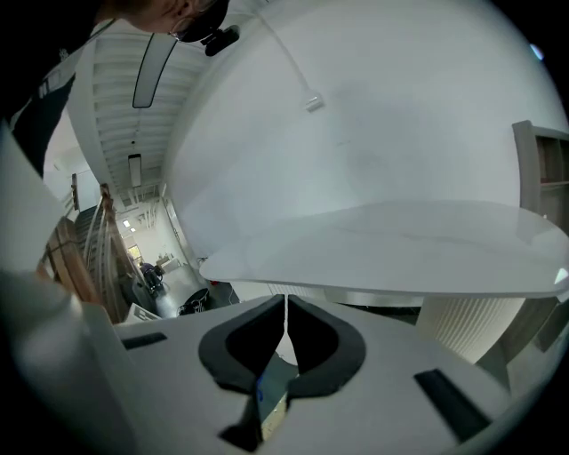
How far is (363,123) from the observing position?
44.7 cm

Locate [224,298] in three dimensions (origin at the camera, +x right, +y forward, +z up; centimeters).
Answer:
(-78.5, 150.6, -90.4)

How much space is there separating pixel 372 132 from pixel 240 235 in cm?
121.5

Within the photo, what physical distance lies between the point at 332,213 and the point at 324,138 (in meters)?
0.380

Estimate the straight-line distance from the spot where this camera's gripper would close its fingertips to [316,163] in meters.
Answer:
0.667

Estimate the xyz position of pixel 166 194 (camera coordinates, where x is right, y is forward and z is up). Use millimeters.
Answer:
(-2849, 2525, 797)

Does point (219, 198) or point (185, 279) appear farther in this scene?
point (185, 279)

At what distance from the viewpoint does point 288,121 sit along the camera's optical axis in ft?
2.025

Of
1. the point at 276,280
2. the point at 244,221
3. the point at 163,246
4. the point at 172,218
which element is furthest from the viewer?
the point at 163,246

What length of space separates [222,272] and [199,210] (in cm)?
156.8

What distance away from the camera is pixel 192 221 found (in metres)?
1.904

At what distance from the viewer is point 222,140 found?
0.935 metres

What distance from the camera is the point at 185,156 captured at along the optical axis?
1409 mm

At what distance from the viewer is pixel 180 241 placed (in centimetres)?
302.7

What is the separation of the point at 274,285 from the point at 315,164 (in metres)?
0.587

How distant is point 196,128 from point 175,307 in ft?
9.698

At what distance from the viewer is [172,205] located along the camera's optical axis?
241.3 centimetres

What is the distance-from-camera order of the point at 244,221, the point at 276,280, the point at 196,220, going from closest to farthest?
the point at 276,280, the point at 244,221, the point at 196,220

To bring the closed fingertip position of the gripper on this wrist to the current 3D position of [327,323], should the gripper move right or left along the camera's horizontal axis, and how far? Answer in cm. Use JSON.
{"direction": "right", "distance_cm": 3.0}

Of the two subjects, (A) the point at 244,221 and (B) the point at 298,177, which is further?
(A) the point at 244,221

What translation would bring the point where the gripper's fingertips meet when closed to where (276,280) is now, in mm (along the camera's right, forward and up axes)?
(-11, 157, -56)

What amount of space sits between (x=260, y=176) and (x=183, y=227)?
2.475 metres

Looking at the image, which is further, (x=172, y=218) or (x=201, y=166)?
(x=172, y=218)

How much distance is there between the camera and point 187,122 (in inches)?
46.20

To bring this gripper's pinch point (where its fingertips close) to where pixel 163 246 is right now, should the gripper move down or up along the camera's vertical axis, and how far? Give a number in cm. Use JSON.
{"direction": "down", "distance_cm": 73.4}

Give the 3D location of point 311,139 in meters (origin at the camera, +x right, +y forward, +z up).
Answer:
(0.129, 0.596, 0.445)

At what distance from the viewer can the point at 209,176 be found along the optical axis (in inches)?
47.15
